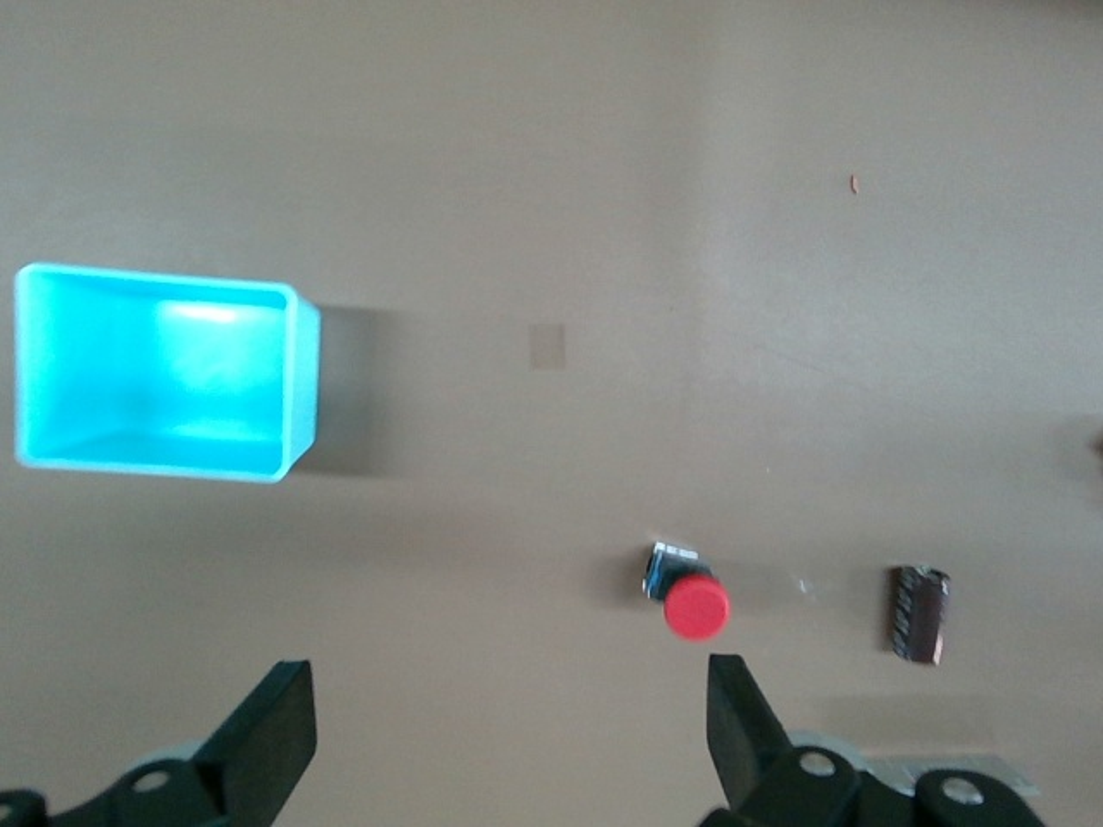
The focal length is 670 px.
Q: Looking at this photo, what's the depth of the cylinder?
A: 46.2 centimetres
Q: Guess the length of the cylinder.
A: 6.8 centimetres
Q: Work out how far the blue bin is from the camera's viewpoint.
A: 43.8 centimetres
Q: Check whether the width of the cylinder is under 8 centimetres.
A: yep
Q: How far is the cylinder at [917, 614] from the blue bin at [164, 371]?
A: 53.8 centimetres
